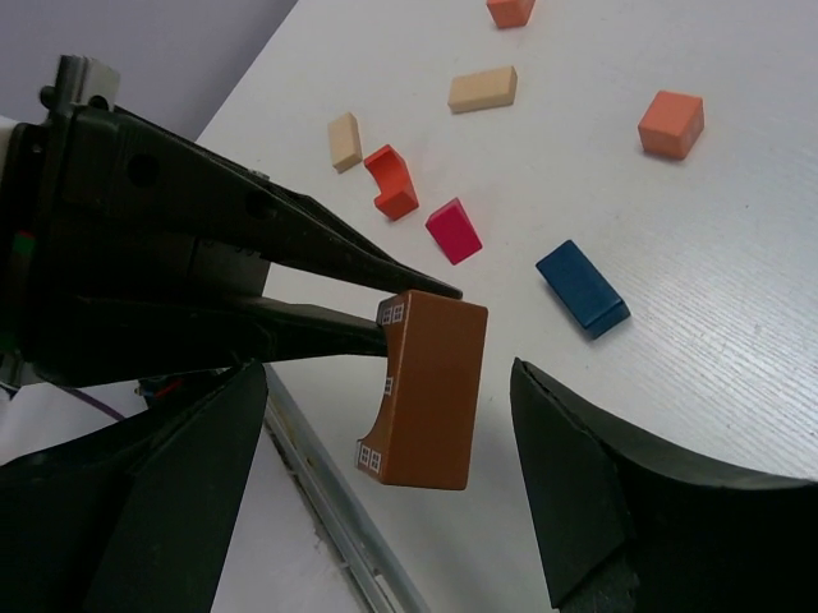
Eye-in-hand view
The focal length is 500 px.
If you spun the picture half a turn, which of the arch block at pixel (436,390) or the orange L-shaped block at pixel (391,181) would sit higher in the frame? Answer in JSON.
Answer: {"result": "the arch block"}
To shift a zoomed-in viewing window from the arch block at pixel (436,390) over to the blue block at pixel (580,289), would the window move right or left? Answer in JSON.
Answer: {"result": "right"}
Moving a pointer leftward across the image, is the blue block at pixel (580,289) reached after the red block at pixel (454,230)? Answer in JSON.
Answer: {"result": "no"}
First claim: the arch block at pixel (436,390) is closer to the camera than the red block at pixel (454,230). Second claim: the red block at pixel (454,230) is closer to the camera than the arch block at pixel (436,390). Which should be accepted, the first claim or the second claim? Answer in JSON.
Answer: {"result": "the first claim"}
